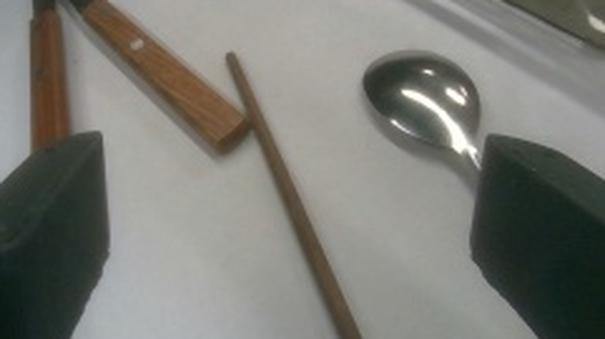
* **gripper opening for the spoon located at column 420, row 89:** 0.045 m
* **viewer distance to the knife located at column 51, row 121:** 0.209 m
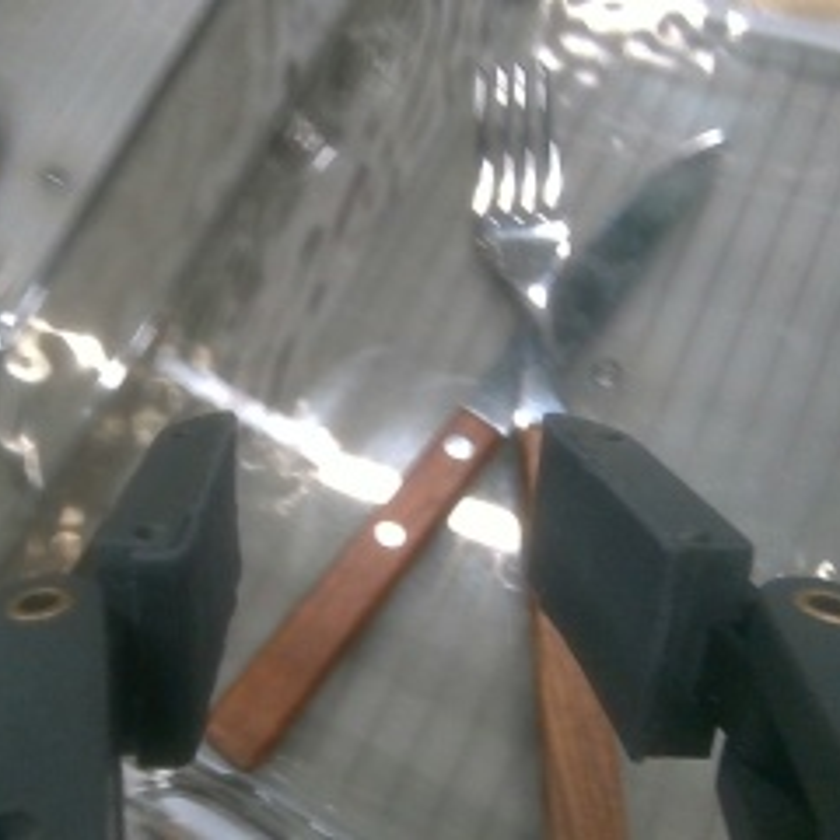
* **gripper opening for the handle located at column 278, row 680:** 0.015 m
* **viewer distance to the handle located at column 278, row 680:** 0.172 m
